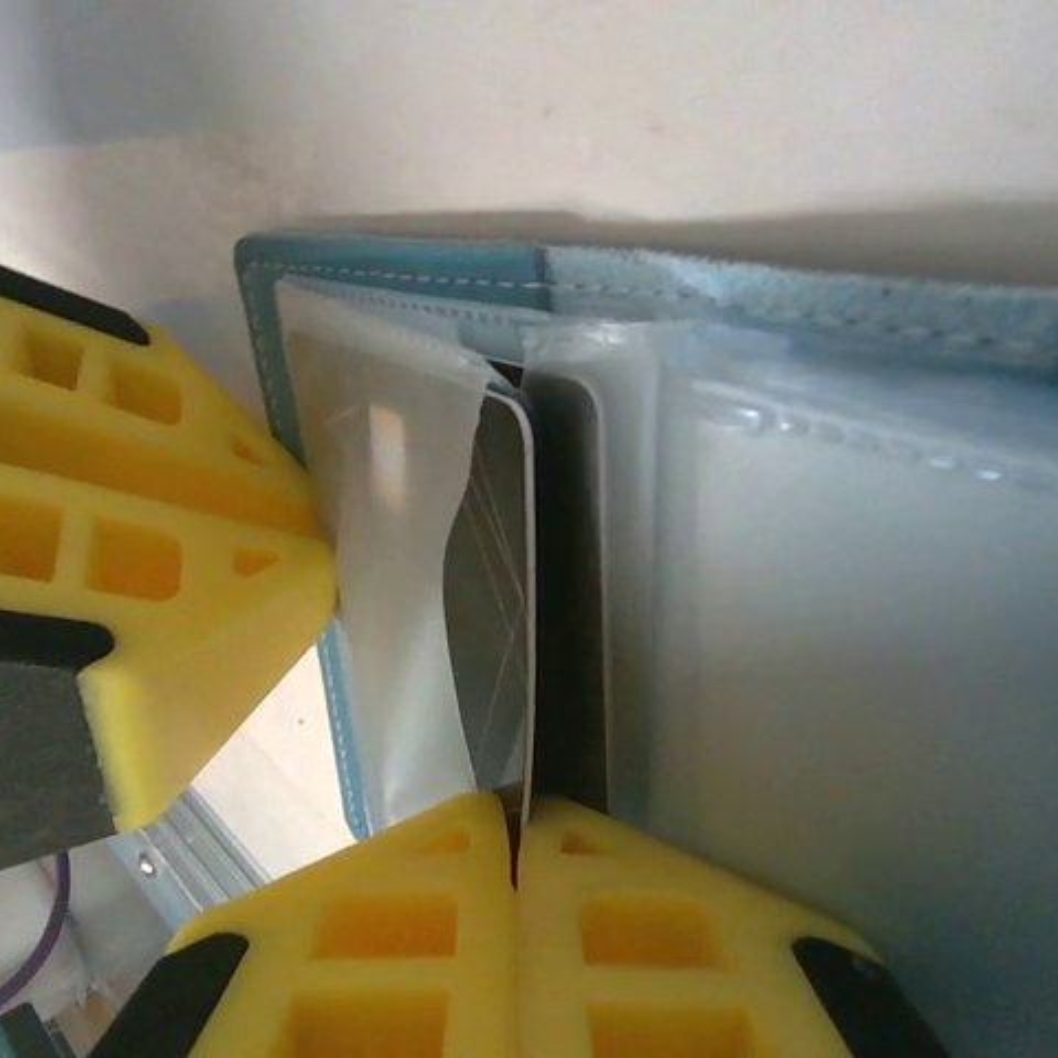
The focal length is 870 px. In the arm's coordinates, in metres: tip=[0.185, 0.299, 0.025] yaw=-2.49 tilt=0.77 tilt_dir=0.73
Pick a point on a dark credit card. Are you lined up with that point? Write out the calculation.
Dark credit card: at (494, 552)
Going straight down, the gripper lands at: (567, 799)
Error right in the image: about -0.010 m
Error up in the image: about 0.030 m
Image right, in the arm's axes = (cos(yaw), sin(yaw)) = (cos(-2.49), sin(-2.49)) = (-0.795, -0.606)
Image up, in the arm's axes = (-sin(yaw), cos(yaw)) = (0.606, -0.795)
Move = error right * image right + error up * image up = -0.010 * (-0.795, -0.606) + 0.030 * (0.606, -0.795) = (0.026, -0.018) m
Goal = tip + move = (0.185, 0.299) + (0.026, -0.018) = (0.211, 0.281) m
Distance to move = sqrt(0.026^2 + (-0.018)^2) = 0.032 m
Lined up (within 0.02 m)? 0.032 >= 0.02, so no
